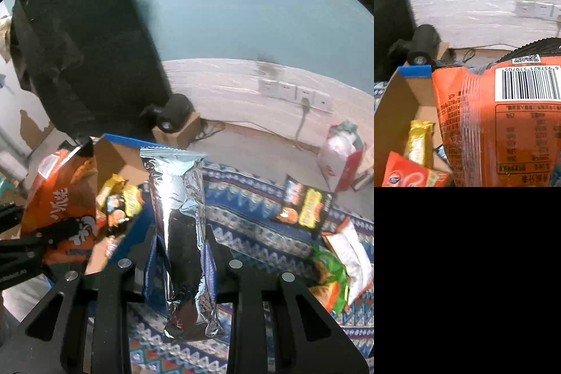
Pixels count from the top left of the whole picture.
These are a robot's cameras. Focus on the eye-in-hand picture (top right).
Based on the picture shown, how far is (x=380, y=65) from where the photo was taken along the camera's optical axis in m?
0.702

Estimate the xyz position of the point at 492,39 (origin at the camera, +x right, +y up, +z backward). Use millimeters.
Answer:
(122, 282, -938)

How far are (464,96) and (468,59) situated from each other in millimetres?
930

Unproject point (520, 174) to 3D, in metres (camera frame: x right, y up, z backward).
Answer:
(0.021, -0.034, -0.070)

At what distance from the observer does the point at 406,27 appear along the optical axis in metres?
0.831

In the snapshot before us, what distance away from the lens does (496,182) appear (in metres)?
0.073

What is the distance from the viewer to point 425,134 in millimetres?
313

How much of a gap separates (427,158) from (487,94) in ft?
0.800

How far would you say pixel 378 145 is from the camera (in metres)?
0.246

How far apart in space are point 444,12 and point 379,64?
1.287ft

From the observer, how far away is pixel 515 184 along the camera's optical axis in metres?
0.070

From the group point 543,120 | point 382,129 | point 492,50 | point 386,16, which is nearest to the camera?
point 543,120

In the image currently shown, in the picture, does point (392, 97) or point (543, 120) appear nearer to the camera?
point (543, 120)

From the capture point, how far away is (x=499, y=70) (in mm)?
90

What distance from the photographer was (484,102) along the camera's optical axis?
0.265 ft

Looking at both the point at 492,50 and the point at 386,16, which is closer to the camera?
the point at 386,16

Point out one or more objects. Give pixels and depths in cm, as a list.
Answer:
- yellow wrapper [418,142]: 29.8 cm
- red-orange packet [408,186]: 21.3 cm
- open brown cardboard box [393,113]: 29.3 cm
- tall orange snack bag [507,149]: 7.2 cm

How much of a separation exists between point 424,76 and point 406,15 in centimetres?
65.2
